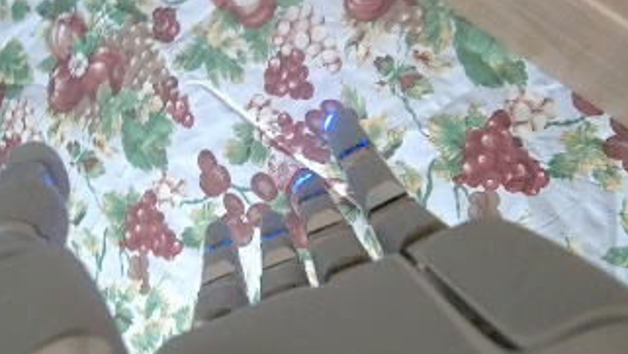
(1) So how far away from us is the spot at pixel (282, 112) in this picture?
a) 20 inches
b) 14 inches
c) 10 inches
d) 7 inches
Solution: a
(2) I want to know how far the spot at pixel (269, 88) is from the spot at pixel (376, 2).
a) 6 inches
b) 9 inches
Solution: a
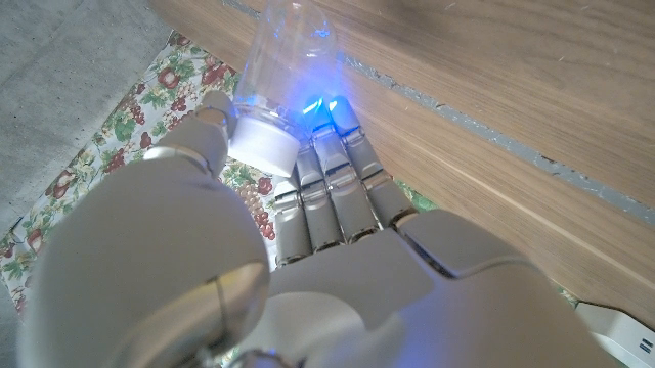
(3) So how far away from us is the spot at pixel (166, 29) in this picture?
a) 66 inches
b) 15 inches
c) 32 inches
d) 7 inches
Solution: c
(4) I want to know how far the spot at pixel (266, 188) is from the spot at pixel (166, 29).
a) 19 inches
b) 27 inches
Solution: b
